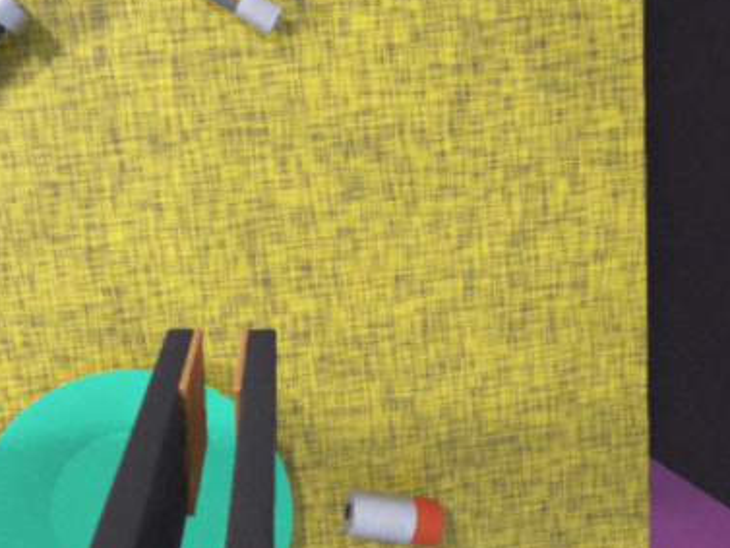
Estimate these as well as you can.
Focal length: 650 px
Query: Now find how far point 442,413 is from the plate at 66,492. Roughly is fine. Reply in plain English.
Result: Roughly 21 cm in a straight line.
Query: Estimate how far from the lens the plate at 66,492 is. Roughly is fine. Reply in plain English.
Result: I'd estimate 34 cm.
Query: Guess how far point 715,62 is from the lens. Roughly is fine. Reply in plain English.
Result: Maybe 63 cm.
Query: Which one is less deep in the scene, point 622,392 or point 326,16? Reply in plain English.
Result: Point 326,16 is nearer.
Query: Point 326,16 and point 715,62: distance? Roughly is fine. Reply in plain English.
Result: It comes to 44 cm.
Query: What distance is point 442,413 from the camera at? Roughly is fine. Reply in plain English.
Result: About 38 cm.
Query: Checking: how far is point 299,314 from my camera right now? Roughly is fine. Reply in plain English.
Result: About 35 cm from the camera.
